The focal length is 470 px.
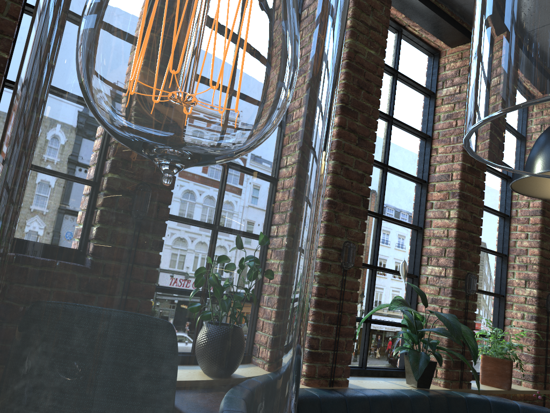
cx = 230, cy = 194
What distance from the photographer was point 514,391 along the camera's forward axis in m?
3.42

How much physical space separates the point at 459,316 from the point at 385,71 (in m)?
1.72

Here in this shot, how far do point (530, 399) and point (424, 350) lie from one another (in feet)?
3.98

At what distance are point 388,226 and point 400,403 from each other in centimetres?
116

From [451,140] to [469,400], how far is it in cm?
170

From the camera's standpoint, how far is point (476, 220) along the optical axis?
10.8 ft

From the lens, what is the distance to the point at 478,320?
378 cm

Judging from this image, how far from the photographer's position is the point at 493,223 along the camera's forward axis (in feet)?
13.1

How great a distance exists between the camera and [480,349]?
12.4ft

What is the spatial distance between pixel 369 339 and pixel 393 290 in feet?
1.28

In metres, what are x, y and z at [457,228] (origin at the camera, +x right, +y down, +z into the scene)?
(1.53, 0.23, 3.17)

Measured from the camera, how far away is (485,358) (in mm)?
3464

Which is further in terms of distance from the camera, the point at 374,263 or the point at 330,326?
the point at 374,263

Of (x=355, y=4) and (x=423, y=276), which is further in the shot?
(x=423, y=276)

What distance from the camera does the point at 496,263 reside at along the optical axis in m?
3.99

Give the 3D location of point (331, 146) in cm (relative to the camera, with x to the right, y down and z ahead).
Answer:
(55, -26, 258)

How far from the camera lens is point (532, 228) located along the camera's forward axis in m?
3.92

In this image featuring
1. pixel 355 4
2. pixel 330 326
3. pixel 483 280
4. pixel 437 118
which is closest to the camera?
pixel 330 326

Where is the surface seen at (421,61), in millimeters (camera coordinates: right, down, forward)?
(1426, -994, 3534)

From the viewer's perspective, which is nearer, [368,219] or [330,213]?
[330,213]

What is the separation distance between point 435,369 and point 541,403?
4.50 feet

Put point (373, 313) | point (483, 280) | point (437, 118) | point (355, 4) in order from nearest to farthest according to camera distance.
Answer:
point (355, 4) < point (373, 313) < point (437, 118) < point (483, 280)

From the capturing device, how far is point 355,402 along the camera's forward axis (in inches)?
89.7
